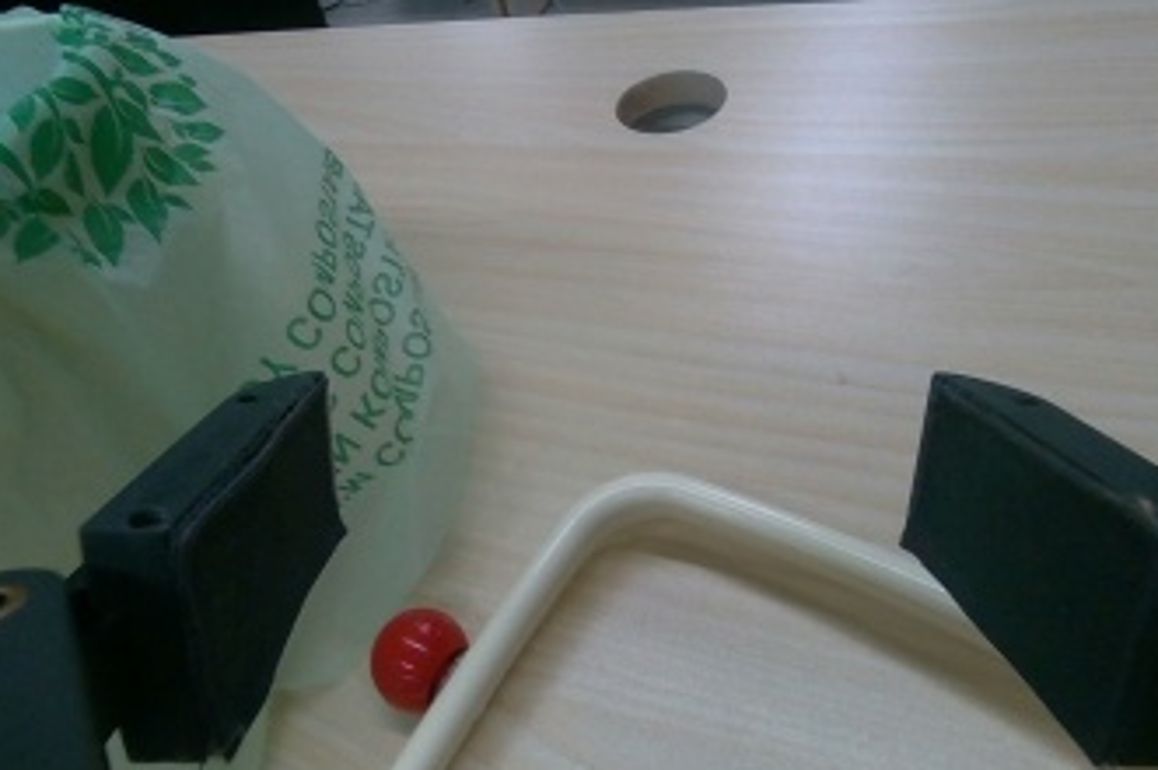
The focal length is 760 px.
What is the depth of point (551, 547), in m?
0.207
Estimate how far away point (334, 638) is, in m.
0.215
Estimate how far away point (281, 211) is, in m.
0.178
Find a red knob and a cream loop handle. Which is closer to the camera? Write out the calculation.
Red knob: at (414, 656), depth ~ 18.4 cm
Cream loop handle: at (722, 523), depth ~ 20.8 cm
Comparison: 18.4 < 20.8
Closer: red knob
